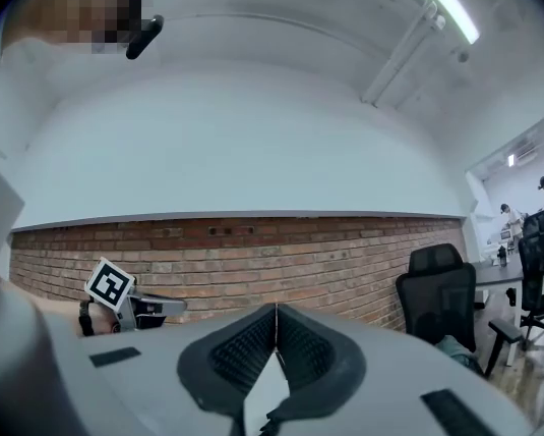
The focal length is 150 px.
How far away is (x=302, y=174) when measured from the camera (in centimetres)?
78.8

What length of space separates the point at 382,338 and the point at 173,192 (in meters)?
0.788

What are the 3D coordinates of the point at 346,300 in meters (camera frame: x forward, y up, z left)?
(0.741, -0.458, -0.414)

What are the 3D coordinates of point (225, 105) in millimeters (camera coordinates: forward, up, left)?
(865, 729, 308)

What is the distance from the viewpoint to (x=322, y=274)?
769 mm

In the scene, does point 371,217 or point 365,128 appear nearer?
point 371,217

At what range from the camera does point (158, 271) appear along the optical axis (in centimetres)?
62.7

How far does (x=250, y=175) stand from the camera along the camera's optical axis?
2.392 ft

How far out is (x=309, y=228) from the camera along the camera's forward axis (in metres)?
0.842

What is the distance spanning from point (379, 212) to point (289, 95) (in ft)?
3.570

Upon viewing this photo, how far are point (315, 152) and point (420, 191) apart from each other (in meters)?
1.060

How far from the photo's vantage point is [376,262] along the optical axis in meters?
0.854

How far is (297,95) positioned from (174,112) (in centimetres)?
91.1

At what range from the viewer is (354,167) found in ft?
2.931

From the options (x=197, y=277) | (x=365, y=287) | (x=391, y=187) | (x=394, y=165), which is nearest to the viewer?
(x=197, y=277)

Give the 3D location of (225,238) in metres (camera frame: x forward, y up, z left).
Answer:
(0.742, -0.102, 0.232)

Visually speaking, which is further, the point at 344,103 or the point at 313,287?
the point at 344,103

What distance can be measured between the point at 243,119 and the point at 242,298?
0.990 m

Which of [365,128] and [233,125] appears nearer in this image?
[233,125]

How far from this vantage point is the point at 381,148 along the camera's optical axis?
41.61 inches

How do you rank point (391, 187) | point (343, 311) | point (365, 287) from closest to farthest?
point (343, 311), point (365, 287), point (391, 187)

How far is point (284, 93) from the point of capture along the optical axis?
102.5cm

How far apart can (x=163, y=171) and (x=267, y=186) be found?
519 mm
